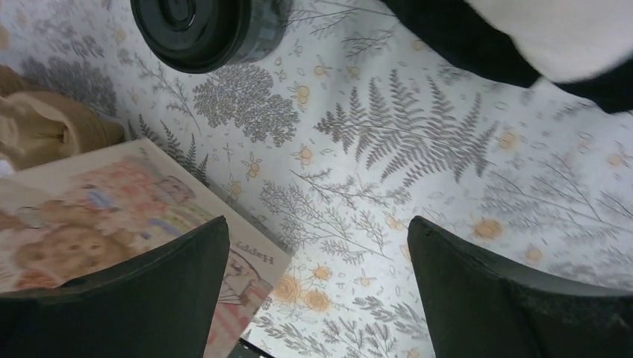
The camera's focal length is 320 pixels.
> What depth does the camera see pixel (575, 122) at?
24.9 cm
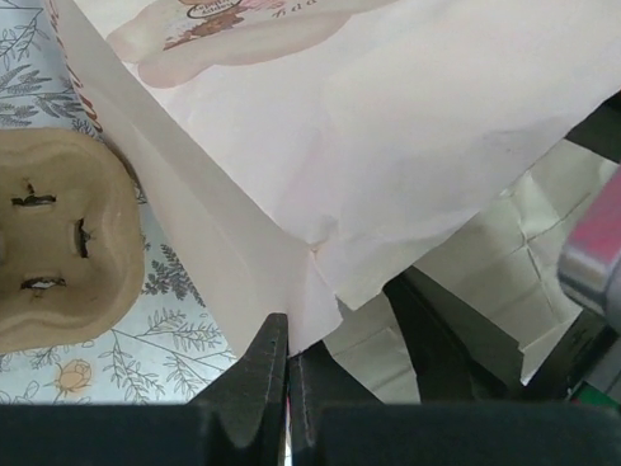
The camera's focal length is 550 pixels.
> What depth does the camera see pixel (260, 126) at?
13.3 cm
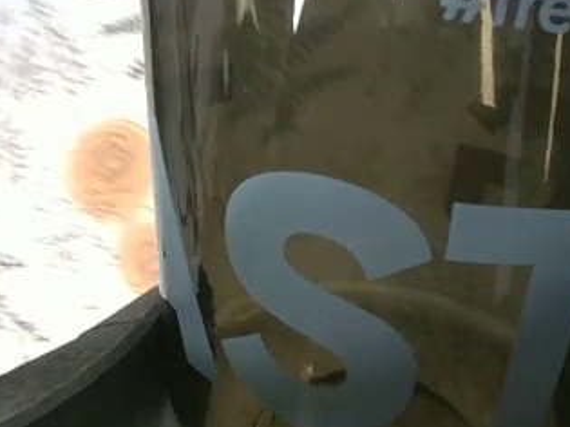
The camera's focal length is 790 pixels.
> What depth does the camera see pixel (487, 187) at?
7.9 cm
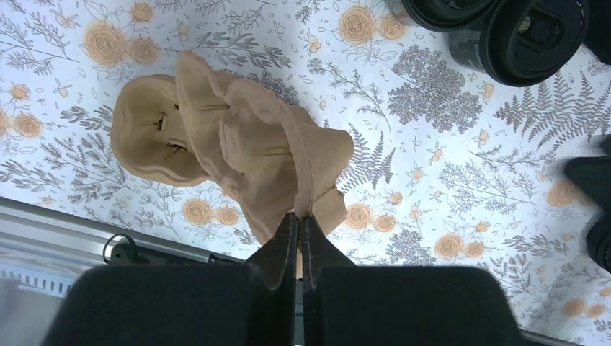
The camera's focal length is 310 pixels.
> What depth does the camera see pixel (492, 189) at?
42.2 cm
